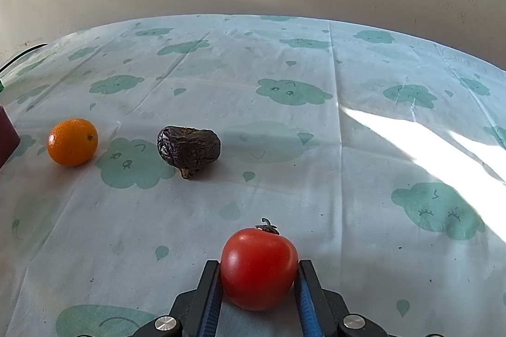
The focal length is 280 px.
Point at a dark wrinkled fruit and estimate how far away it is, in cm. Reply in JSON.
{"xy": [189, 151], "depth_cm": 15.2}
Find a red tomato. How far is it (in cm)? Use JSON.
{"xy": [259, 267], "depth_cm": 10.3}
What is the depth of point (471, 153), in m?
0.185
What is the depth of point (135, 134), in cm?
19.9
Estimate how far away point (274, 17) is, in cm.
39.2
